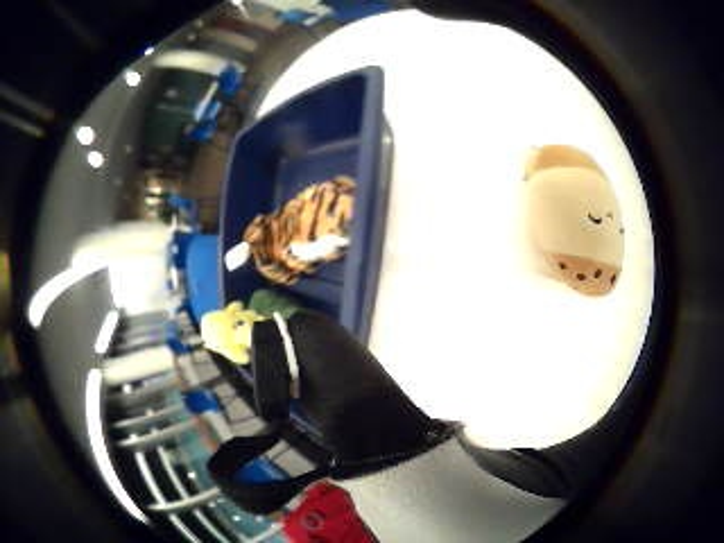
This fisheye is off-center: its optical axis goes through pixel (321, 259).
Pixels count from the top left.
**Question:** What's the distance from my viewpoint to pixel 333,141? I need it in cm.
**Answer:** 23.8 cm

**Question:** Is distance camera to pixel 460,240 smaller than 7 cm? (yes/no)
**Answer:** No

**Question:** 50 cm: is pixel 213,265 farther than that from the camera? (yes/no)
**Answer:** Yes

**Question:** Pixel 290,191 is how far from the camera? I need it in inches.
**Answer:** 11.9 in

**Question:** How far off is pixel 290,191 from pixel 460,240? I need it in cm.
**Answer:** 27.3 cm

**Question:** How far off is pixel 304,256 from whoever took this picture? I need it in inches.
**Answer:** 7.5 in

